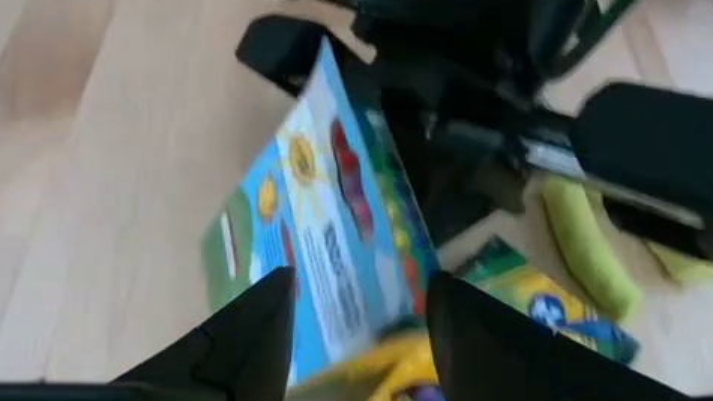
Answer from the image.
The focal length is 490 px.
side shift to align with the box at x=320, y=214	0.8 centimetres left
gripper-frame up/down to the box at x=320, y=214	0.9 centimetres up
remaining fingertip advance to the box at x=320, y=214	2.5 centimetres
